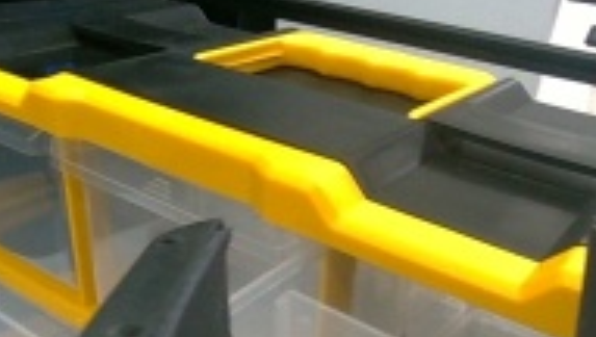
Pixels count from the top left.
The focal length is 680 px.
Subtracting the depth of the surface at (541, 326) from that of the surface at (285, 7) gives 982 mm.
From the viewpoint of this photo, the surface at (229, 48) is 313 mm away.
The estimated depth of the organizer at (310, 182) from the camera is 181 mm.
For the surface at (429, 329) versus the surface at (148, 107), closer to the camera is the surface at (429, 329).
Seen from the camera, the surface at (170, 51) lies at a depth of 295 mm.
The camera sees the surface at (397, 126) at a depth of 220 mm.
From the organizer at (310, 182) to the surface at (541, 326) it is 69 mm.
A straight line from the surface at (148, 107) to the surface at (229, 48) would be 92 mm long.
